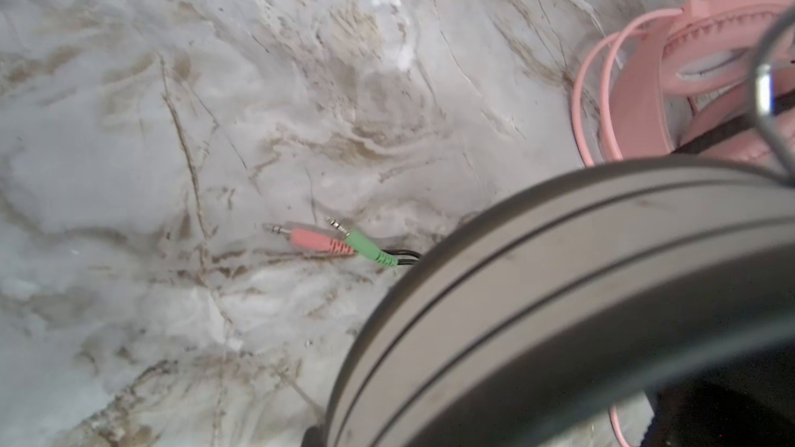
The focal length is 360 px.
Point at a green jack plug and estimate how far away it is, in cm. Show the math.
Position in the image: (359, 243)
Edges: (328, 222), (394, 266)
Size in pixels = √((394 - 328)² + (266 - 222)²) = 79 px
True size ≈ 4.7 cm
Distance from the camera = focal length × true size / size in pixels = 360 × 4.7 / 79 = 21.4 cm
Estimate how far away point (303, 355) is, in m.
0.19
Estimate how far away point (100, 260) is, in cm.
15.9
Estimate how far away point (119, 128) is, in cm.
17.2
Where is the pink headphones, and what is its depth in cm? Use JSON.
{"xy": [682, 61], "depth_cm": 33.1}
